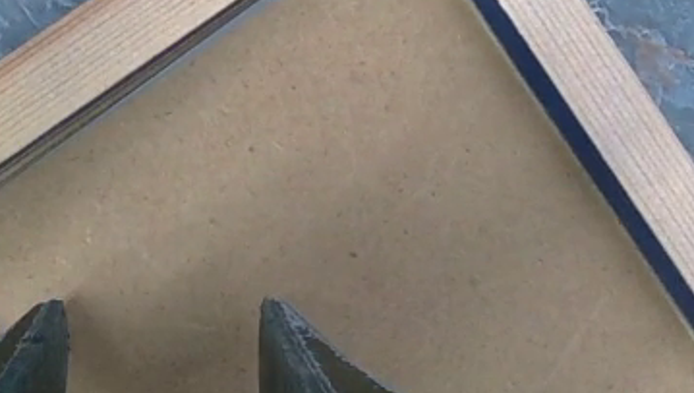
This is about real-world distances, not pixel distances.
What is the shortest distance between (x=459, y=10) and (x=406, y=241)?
4.7 centimetres

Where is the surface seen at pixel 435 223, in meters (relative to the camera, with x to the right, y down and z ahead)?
(0.016, 0.005, 0.173)

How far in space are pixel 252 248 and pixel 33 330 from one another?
0.174 feet

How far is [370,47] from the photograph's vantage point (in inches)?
6.67

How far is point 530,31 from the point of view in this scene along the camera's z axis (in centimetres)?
16.9

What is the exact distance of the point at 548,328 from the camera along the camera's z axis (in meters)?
0.179

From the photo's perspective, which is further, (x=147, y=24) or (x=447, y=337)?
(x=447, y=337)

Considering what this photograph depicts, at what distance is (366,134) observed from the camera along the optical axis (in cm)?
16.9

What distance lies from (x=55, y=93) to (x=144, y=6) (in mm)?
22

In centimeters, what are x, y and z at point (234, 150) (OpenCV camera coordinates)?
(-2.2, -0.9, 16.1)

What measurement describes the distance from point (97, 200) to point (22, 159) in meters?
0.016

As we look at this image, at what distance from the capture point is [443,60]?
17.4 cm

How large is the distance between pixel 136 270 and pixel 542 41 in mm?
88

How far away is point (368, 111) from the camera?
0.169 metres

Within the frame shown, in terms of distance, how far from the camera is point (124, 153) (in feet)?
0.504

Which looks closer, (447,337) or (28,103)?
(28,103)

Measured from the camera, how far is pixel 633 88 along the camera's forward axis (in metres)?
0.174

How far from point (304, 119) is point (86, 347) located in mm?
61

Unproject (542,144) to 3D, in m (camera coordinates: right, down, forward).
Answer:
(0.037, -0.010, 0.180)

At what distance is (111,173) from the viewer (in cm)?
15.3
